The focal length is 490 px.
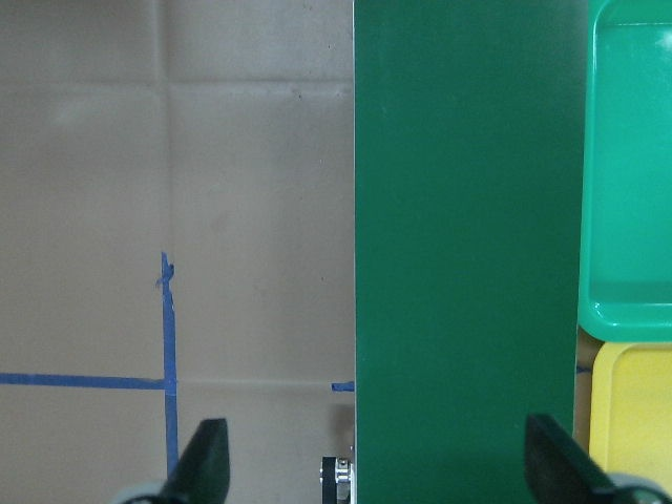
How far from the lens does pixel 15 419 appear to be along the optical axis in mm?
425

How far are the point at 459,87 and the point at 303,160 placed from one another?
0.137 m

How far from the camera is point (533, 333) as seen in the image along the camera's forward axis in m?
0.324

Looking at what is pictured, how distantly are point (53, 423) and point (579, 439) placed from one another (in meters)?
0.450

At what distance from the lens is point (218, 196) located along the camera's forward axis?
399 millimetres

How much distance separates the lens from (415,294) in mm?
324

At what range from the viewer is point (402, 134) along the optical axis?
0.314 meters

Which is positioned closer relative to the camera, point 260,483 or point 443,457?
point 443,457

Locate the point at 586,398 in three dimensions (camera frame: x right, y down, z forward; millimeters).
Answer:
(199, 122, 395)

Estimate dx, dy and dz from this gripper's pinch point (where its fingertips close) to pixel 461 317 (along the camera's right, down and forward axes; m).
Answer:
(0.069, -0.014, 0.165)

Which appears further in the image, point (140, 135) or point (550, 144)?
point (140, 135)

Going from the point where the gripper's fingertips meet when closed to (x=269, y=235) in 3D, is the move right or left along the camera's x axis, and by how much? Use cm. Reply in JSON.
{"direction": "left", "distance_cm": 7.1}

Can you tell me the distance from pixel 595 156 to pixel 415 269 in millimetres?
182

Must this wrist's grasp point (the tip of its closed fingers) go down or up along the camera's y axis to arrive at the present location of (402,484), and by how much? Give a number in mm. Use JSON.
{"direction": "down", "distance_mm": 104}

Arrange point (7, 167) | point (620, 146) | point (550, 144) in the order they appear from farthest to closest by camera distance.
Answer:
point (7, 167) → point (620, 146) → point (550, 144)

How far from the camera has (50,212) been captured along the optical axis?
1.335 feet

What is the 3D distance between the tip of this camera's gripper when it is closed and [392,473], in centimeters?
20.2

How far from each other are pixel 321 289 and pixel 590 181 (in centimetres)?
22.1

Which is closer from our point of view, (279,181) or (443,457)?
(443,457)

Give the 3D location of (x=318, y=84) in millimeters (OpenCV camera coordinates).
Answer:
(-19, -131, 386)

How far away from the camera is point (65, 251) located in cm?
40.9

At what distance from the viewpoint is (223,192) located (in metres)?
0.398

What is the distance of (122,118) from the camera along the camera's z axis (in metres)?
0.397

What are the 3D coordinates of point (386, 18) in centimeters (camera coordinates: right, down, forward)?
(2.8, -14.6, 30.8)

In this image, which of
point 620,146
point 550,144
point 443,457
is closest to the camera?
point 550,144

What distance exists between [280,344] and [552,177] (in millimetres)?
245

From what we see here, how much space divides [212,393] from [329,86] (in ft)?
0.896
